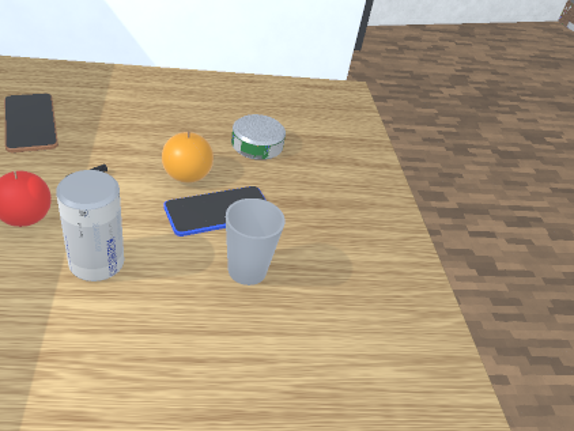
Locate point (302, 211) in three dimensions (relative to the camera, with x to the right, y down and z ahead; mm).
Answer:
(21, -6, 799)

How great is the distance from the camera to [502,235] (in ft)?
7.084

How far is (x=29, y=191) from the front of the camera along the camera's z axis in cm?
65.8

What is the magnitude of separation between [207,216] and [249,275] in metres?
0.126

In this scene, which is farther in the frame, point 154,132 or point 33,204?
point 154,132

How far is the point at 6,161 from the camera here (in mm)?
783

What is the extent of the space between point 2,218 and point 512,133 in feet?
8.403

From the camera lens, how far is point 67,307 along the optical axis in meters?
0.613

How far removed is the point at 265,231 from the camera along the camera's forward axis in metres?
0.682

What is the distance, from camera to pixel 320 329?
647mm

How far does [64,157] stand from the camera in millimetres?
809

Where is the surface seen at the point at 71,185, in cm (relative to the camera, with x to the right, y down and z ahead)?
(-23.3, -3.2, 58.5)

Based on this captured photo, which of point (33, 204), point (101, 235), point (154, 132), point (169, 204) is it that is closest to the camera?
point (101, 235)

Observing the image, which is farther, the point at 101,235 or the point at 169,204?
the point at 169,204

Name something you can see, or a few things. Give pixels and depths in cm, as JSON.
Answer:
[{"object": "phone", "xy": [204, 210], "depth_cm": 75.7}, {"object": "cup", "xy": [246, 249], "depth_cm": 62.8}, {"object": "can", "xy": [91, 225], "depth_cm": 58.3}]

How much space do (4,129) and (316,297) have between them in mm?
541

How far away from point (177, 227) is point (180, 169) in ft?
0.296

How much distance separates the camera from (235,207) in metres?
0.654
